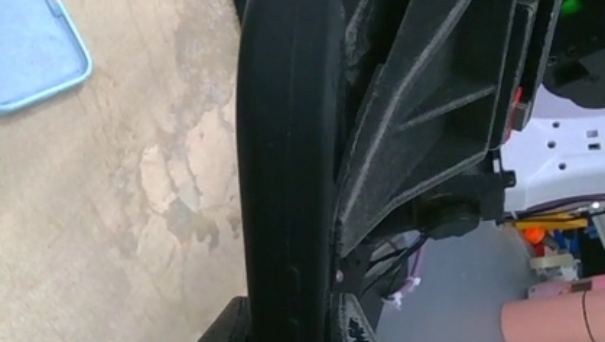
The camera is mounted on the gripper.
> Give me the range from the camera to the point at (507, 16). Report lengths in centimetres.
18.0
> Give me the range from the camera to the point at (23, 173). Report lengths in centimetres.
33.2
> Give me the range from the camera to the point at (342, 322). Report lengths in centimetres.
11.6
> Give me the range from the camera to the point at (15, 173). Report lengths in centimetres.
32.8
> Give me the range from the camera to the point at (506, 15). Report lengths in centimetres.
18.0
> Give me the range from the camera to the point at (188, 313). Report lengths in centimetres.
39.5
